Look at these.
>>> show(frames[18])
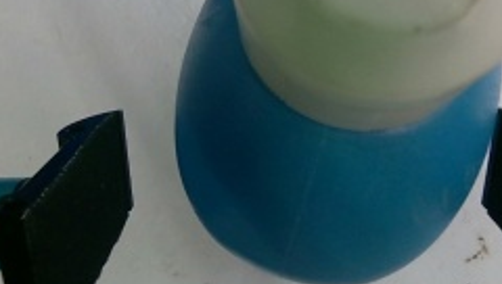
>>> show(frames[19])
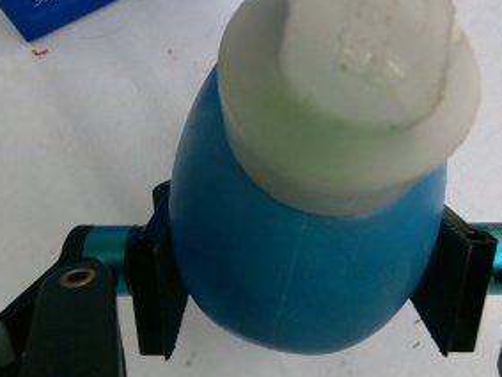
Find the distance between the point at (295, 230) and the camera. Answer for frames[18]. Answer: around 98 mm
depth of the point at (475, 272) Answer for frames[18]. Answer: around 218 mm
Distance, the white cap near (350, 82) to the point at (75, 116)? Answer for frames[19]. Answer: around 255 mm
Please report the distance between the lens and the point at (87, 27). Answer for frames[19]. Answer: around 282 mm
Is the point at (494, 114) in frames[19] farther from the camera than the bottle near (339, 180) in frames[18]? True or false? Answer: true
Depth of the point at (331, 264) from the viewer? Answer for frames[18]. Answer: around 115 mm
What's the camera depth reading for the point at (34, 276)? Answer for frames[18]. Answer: around 66 mm
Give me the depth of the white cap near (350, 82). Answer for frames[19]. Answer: around 41 mm
